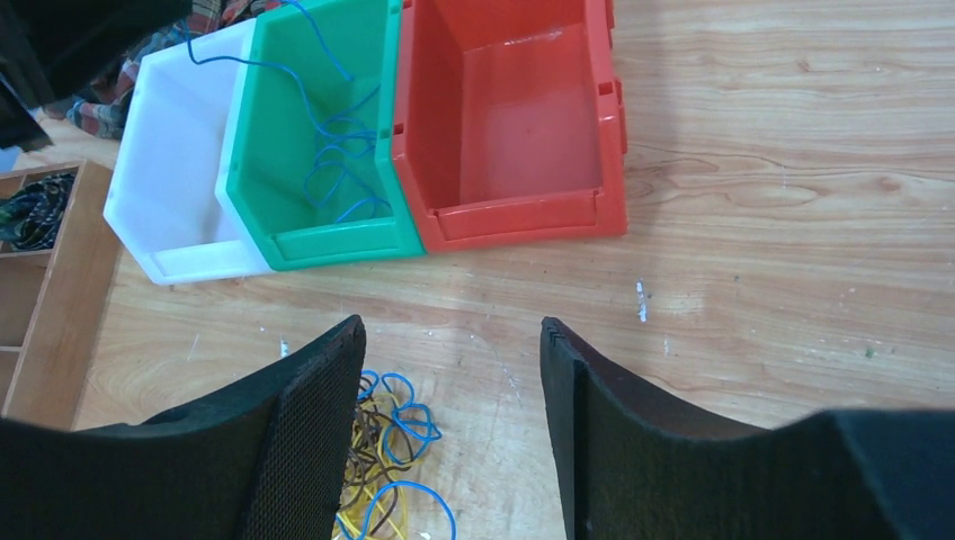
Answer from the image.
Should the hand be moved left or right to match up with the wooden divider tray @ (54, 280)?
Left.
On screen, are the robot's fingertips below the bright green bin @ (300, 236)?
Yes.
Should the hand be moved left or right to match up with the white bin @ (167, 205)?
Left.
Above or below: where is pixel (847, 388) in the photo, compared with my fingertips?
Below.
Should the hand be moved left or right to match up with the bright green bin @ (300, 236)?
Left.
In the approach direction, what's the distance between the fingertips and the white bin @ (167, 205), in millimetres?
206 millimetres.
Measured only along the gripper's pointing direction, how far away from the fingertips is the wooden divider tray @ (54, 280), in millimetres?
174 millimetres.
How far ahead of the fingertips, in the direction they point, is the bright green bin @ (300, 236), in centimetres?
14.0 centimetres.
